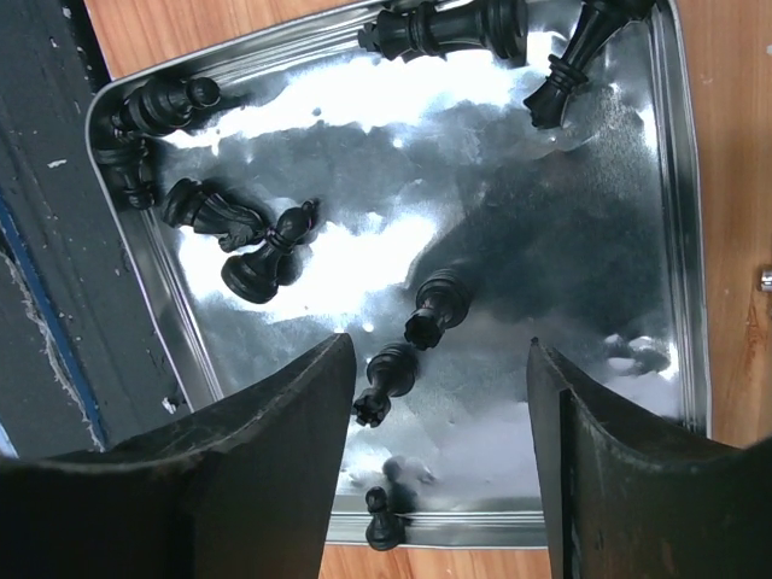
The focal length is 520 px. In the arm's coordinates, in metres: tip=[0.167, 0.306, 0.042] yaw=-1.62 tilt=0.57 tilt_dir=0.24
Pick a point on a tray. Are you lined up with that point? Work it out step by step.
Tray: pixel (402, 139)
Where the gripper would land: (447, 333)
Gap right in the image ~ -0.016 m
Gap up in the image ~ 0.056 m
Image right, in the arm's axes = (cos(yaw), sin(yaw)) = (cos(-1.62), sin(-1.62)) = (-0.049, -0.999)
Image up, in the arm's axes = (-sin(yaw), cos(yaw)) = (0.999, -0.049)
Move = gap right * image right + gap up * image up = -0.016 * (-0.049, -0.999) + 0.056 * (0.999, -0.049) = (0.057, 0.013) m
Goal = tip + move = (0.167, 0.306) + (0.057, 0.013) = (0.224, 0.319) m
Distance to move = sqrt(0.057**2 + 0.013**2) = 0.058 m
Lined up (within 0.02 m)? 0.058 >= 0.02, so no
